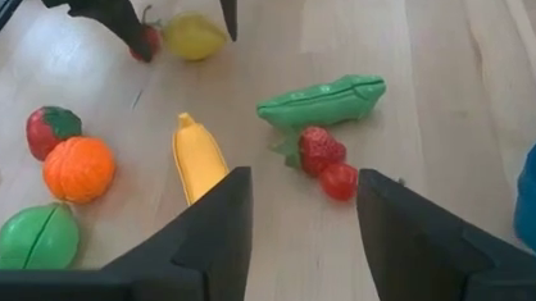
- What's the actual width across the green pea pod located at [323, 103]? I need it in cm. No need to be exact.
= 3
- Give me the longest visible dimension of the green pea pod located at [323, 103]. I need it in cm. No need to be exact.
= 9
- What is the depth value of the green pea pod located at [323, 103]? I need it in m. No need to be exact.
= 0.30
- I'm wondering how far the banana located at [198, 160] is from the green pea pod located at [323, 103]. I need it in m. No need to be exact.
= 0.10
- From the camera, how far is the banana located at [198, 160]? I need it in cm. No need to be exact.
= 29
